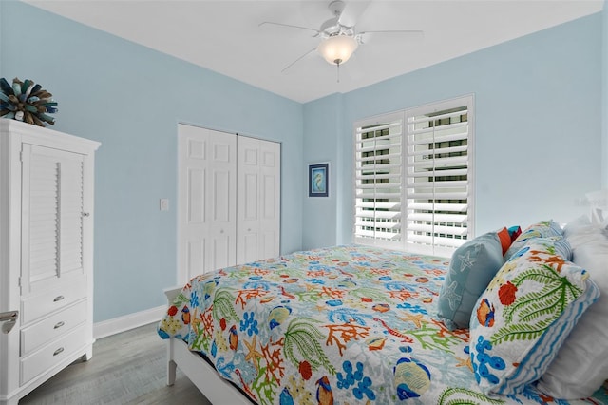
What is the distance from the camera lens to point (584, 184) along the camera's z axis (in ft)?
7.64

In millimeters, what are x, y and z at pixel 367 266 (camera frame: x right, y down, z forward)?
(457, 464, 2074)

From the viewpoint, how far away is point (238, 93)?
360cm

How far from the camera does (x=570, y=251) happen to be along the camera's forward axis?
1042mm

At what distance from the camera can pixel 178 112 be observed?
10.0 ft

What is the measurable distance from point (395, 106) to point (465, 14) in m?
1.24

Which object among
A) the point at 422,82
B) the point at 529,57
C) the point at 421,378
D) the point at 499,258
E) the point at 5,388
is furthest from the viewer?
the point at 422,82

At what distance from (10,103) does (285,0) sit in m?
1.93

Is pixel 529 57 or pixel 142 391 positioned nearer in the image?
pixel 142 391

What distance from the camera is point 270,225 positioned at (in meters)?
4.01

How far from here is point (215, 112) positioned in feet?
11.0

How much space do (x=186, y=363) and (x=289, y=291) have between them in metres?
0.80

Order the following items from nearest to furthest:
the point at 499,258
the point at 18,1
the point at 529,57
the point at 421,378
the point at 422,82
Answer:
the point at 421,378, the point at 499,258, the point at 18,1, the point at 529,57, the point at 422,82

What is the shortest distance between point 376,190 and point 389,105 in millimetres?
1060

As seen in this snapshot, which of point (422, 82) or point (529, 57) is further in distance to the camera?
point (422, 82)

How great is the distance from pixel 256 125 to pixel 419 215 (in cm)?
233

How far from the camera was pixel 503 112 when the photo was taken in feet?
8.91

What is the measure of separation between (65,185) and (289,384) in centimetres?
192

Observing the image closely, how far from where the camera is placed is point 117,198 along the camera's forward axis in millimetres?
2633

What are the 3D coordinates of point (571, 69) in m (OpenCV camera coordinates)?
(2.22, -1.10, 2.38)

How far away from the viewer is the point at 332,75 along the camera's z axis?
338 cm

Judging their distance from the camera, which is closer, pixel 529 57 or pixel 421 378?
pixel 421 378

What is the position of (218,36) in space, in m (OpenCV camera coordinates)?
(-0.77, -1.51, 2.61)
